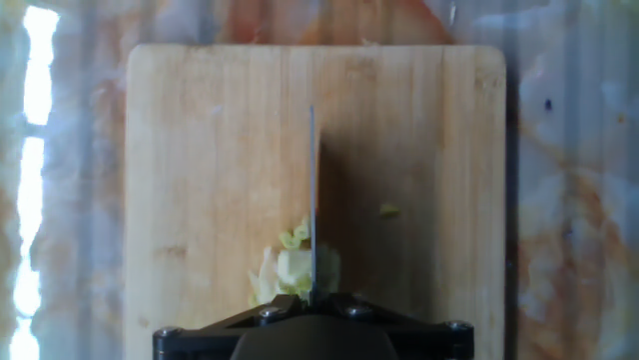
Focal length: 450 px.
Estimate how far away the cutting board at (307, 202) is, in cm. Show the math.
Actual span ≈ 23.4 cm
Edges: (126, 202), (503, 202)
Apparent span = 503 - 126 = 377 px
Distance = focal length * actual span / apparent span = 450 * 23.4 / 377 = 27.9 cm
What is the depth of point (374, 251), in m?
0.279
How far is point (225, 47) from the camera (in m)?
0.283
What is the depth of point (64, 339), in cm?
30.4
